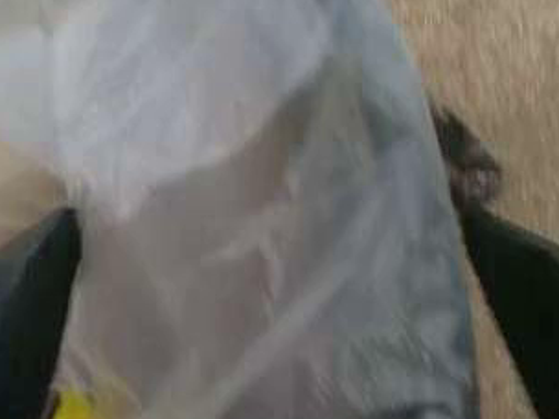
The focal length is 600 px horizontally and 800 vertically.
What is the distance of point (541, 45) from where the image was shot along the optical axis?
15.10 inches

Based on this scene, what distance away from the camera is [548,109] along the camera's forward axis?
1.216ft

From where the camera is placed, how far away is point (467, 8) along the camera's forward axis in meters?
0.402

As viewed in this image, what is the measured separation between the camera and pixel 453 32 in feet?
1.311

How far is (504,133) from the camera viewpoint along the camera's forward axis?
1.220 ft

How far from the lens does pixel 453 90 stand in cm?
38.7
